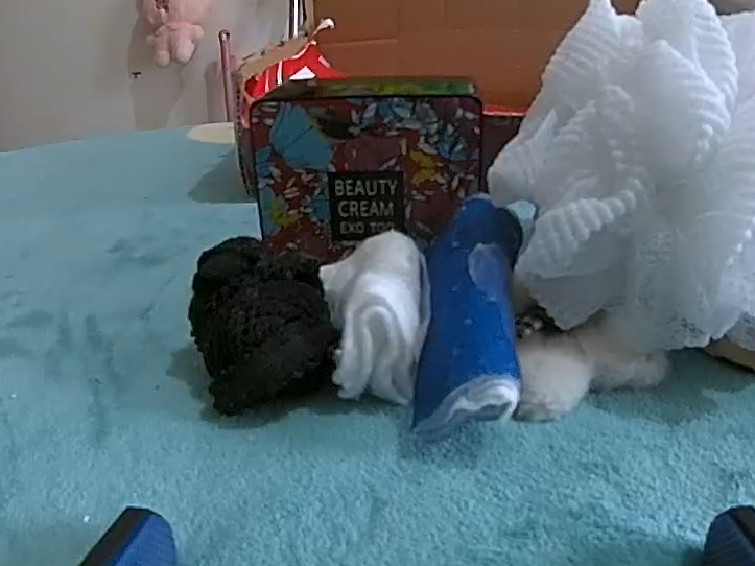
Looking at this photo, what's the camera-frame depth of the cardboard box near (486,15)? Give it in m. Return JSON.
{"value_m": 0.486}

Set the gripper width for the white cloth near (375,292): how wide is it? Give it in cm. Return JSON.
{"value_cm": 2.2}

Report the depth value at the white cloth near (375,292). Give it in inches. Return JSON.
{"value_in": 5.7}

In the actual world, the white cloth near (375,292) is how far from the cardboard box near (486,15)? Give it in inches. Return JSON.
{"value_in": 16.9}

